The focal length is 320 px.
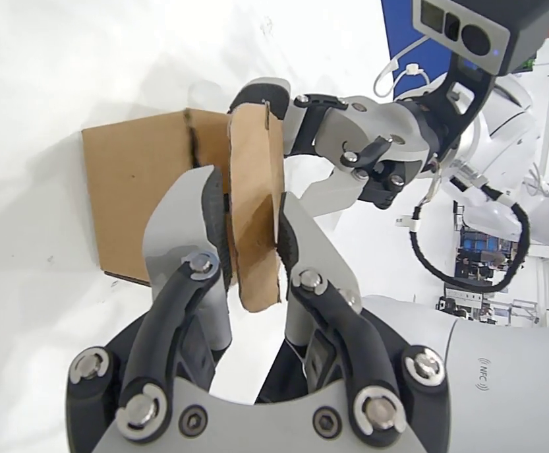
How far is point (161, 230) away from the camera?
0.097 m

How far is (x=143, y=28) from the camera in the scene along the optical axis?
189 mm

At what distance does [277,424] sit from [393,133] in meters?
0.200

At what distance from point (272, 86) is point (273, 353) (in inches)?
10.81

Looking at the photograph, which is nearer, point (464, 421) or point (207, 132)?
point (207, 132)

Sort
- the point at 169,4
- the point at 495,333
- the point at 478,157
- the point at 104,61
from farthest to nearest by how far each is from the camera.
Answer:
the point at 495,333, the point at 478,157, the point at 169,4, the point at 104,61

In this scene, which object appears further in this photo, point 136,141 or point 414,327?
point 414,327

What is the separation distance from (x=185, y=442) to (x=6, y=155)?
6.11 inches

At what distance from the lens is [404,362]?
7.6 cm

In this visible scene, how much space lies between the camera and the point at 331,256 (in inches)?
3.94

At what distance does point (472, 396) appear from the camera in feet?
1.251

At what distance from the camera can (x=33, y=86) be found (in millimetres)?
143

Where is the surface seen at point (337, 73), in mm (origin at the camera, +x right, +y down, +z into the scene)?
(90, -218, 437)

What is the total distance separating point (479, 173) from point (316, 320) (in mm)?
232

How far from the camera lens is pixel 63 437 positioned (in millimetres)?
174

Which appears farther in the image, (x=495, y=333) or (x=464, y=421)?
(x=495, y=333)

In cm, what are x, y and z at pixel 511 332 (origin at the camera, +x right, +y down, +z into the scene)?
(31.2, 13.9, 42.5)

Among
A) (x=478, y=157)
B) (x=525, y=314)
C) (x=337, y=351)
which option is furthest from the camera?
(x=525, y=314)

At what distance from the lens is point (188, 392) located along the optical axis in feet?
0.215

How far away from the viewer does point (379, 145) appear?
19.2 cm

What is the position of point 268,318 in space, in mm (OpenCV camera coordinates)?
(-6, 97, 340)

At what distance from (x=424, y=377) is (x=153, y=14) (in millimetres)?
242

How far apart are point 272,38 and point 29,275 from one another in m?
0.292
